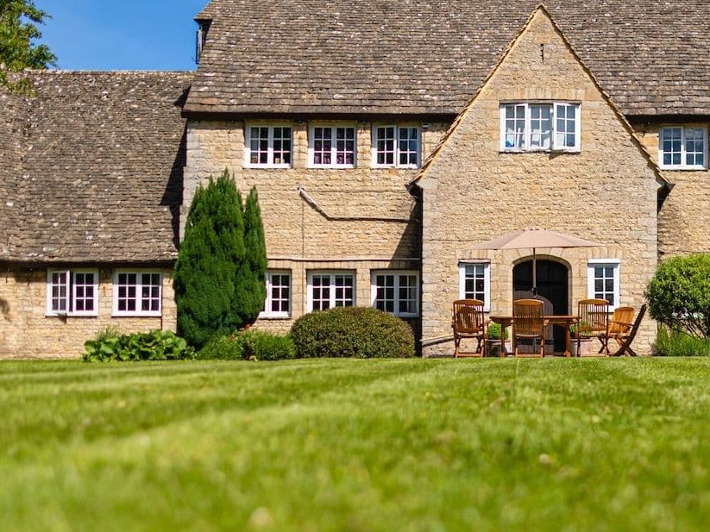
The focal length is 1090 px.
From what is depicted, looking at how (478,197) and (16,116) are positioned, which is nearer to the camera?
(478,197)

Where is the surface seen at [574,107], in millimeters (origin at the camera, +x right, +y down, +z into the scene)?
(5379, -3906, 26183)

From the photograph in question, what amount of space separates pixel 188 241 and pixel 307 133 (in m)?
4.36

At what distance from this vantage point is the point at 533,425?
5.56 metres

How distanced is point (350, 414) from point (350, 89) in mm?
23516

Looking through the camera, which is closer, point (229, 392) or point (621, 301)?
point (229, 392)

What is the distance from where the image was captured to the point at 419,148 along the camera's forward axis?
28.8 meters

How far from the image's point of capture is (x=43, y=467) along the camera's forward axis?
4.05 meters

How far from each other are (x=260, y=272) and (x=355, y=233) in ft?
8.72

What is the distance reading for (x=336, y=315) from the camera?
24945mm

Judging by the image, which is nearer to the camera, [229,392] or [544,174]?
[229,392]

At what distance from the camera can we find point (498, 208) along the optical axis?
26301 millimetres

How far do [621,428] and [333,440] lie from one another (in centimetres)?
162

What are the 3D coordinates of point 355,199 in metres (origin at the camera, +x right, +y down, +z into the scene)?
(0.03, -1.74, 28.66)

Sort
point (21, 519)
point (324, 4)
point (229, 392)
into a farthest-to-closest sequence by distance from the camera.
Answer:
point (324, 4) > point (229, 392) > point (21, 519)

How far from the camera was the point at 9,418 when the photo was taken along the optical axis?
19.4ft

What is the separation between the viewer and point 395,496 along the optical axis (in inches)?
136

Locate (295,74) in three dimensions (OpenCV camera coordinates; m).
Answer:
(-1.53, -5.08, 29.31)

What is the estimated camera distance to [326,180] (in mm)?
28781

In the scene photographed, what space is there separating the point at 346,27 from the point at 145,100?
6.93 meters

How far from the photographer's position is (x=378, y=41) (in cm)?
3017

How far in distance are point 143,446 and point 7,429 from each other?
1121 millimetres

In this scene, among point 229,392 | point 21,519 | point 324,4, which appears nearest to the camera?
point 21,519
